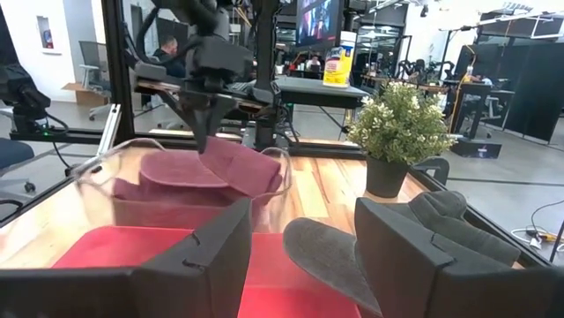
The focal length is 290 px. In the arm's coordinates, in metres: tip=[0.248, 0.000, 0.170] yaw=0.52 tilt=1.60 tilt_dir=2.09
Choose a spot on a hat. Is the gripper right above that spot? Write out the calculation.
Hat: pixel (211, 172)
Going straight down, the gripper lands: below the picture
Error right in the picture ≈ -0.095 m
Error up in the picture ≈ 0.259 m
Picture right, in the arm's axes = (cos(yaw), sin(yaw)) = (cos(0.52), sin(0.52)) = (0.868, 0.497)
Picture up, in the arm's axes = (-sin(yaw), cos(yaw)) = (-0.497, 0.868)
Move = error right · picture right + error up · picture up = -0.095 · (0.868, 0.497) + 0.259 · (-0.497, 0.868) = (-0.211, 0.178) m
New position = tip + move = (0.248, 0.000) + (-0.211, 0.178) = (0.037, 0.178) m
Distance to move = √((-0.211)² + 0.178²) = 0.276 m
Lined up (within 0.02 m)? 0.276 ≥ 0.02, so no
